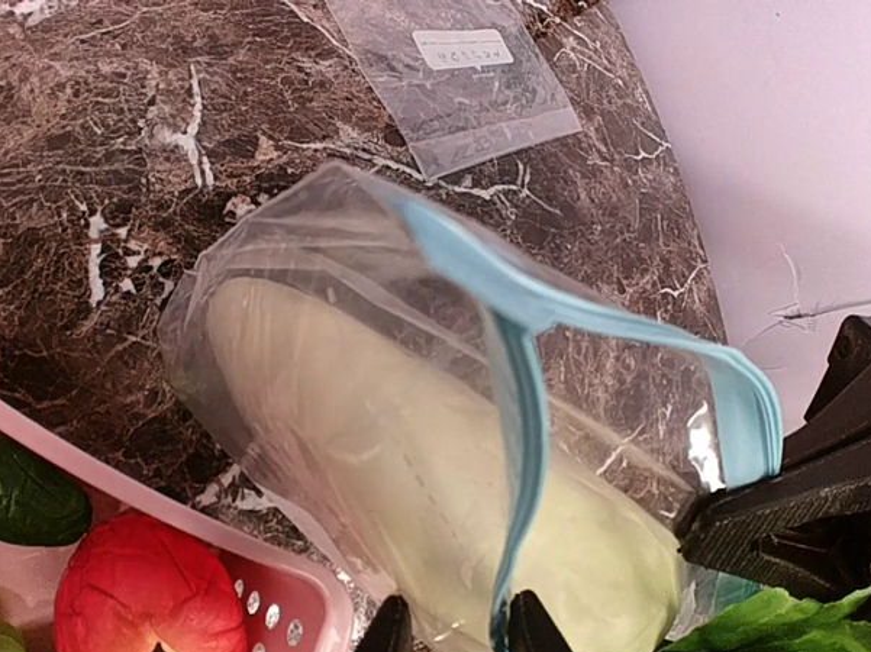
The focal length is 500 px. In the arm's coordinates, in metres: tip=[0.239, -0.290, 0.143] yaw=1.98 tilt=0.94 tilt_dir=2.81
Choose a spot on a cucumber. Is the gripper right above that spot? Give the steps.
Cucumber: at (45, 510)
Going straight down, the gripper lands at: (342, 572)
Offset right in the picture: about -0.083 m
Offset up in the picture: about 0.011 m
Picture right, in the arm's axes = (cos(yaw), sin(yaw)) = (cos(1.98), sin(1.98)) = (-0.398, 0.917)
Picture up, in the arm's axes = (-sin(yaw), cos(yaw)) = (-0.917, -0.398)
Move = offset right * picture right + offset up * picture up = -0.083 * (-0.398, 0.917) + 0.011 * (-0.917, -0.398) = (0.023, -0.080) m
Goal = tip + move = (0.239, -0.290) + (0.023, -0.080) = (0.262, -0.370) m
Length of the move = sqrt(0.023^2 + (-0.080)^2) = 0.083 m
Lined up (within 0.02 m)? 0.083 >= 0.02, so no
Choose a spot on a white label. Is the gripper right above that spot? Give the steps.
White label: at (444, 49)
Going straight down, the gripper lands at: (342, 572)
Offset right in the picture: about 0.107 m
Offset up in the picture: about 0.319 m
Picture right, in the arm's axes = (cos(yaw), sin(yaw)) = (cos(1.98), sin(1.98)) = (-0.398, 0.917)
Picture up, in the arm's axes = (-sin(yaw), cos(yaw)) = (-0.917, -0.398)
Move = offset right * picture right + offset up * picture up = 0.107 * (-0.398, 0.917) + 0.319 * (-0.917, -0.398) = (-0.335, -0.029) m
Goal = tip + move = (0.239, -0.290) + (-0.335, -0.029) = (-0.096, -0.319) m
Length of the move = sqrt((-0.335)^2 + (-0.029)^2) = 0.336 m
Lined up (within 0.02 m)? 0.336 >= 0.02, so no
